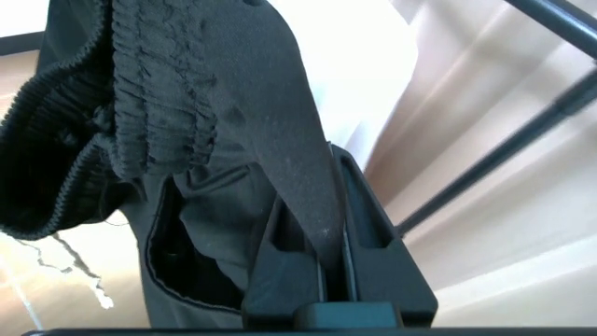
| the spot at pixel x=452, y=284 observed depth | 31.6 inches. |
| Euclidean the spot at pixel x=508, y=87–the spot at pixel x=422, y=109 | 5.8 inches. |
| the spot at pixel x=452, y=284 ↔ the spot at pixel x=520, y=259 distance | 8.8 inches. |
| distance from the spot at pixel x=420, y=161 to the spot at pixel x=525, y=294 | 14.4 inches. |
